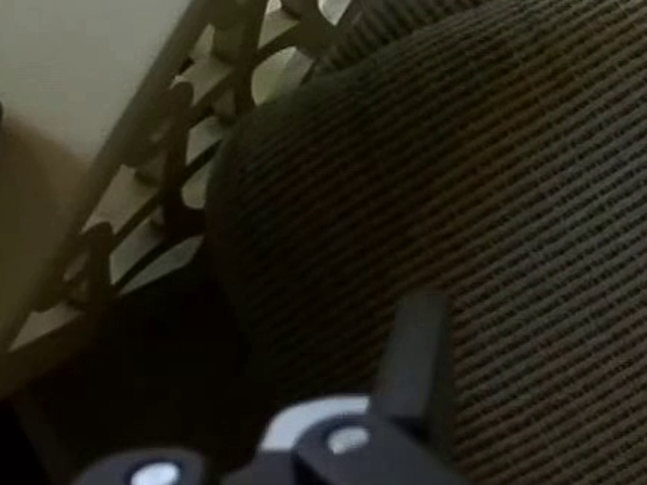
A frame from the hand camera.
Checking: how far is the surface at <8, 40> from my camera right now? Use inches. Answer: 12.2 inches
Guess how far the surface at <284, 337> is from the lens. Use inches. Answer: 16.6 inches
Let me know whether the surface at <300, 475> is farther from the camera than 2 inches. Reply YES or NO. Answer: YES
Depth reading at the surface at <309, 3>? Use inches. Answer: 18.6 inches
